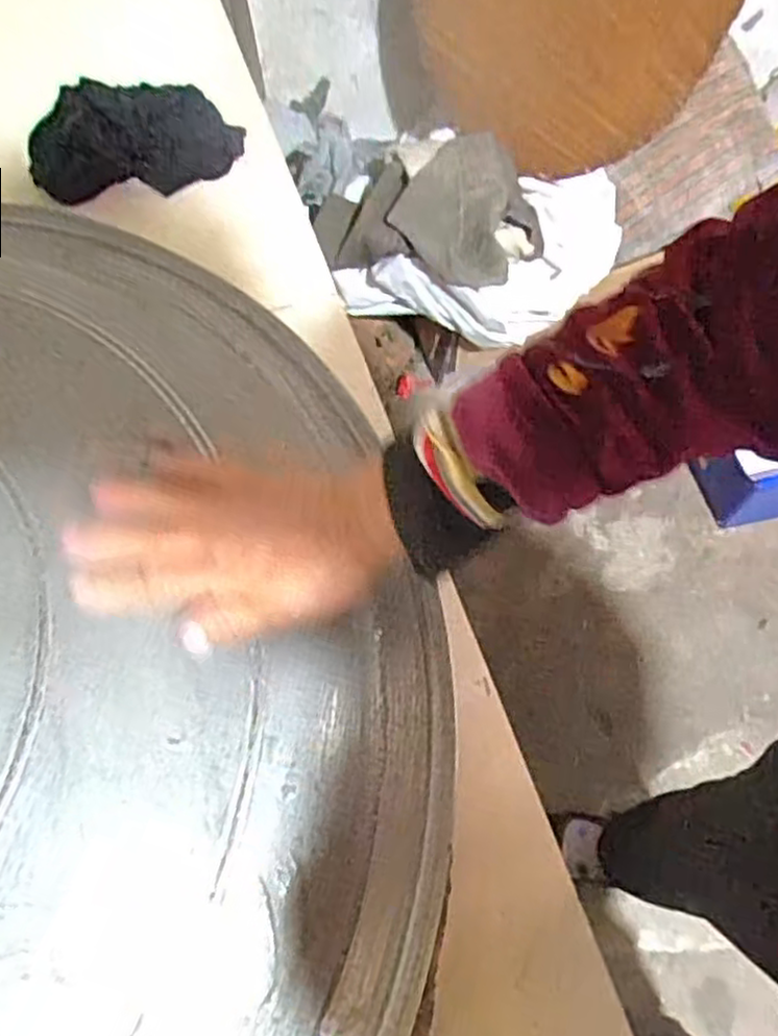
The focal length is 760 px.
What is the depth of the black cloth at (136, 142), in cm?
69.1
